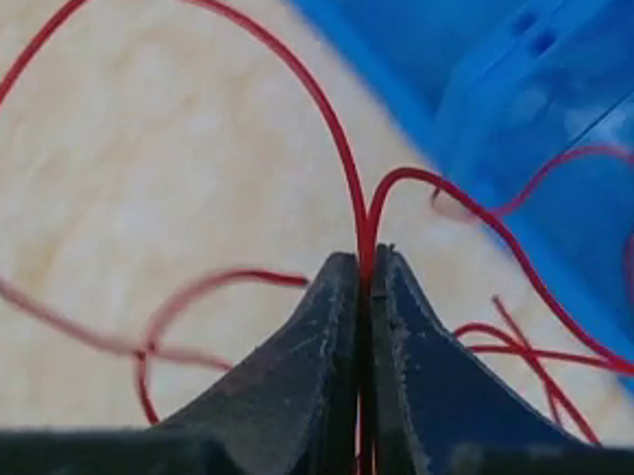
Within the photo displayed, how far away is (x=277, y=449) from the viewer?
72 millimetres

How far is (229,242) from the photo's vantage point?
0.478m

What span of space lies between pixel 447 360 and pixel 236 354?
376 millimetres

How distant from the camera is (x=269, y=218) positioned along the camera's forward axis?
0.470 metres

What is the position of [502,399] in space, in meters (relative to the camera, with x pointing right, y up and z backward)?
(0.019, -0.016, -0.086)

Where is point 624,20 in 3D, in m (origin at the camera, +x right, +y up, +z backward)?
(0.122, 0.086, -0.325)

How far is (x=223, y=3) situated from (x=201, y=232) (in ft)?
0.454

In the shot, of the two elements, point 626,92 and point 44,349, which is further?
point 44,349

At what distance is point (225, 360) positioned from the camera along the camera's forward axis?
1.533ft

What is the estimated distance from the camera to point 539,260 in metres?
0.355

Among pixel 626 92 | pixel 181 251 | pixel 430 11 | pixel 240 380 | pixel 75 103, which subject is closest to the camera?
pixel 240 380

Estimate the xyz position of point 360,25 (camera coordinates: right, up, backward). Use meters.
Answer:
(0.024, 0.117, -0.463)

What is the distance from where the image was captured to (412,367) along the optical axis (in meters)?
0.095

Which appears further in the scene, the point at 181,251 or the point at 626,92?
the point at 181,251

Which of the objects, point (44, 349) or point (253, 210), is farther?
point (44, 349)

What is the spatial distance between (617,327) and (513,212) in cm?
6.5

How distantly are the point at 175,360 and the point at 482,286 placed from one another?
17.4 cm

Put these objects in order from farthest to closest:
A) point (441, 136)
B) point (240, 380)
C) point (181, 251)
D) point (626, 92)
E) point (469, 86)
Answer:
point (181, 251) → point (626, 92) → point (441, 136) → point (469, 86) → point (240, 380)

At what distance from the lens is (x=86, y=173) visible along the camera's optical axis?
1.721ft

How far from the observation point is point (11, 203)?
1.781 feet

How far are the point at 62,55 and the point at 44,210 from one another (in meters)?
0.100

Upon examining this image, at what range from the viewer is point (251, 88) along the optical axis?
488 millimetres

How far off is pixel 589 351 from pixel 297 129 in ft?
0.638
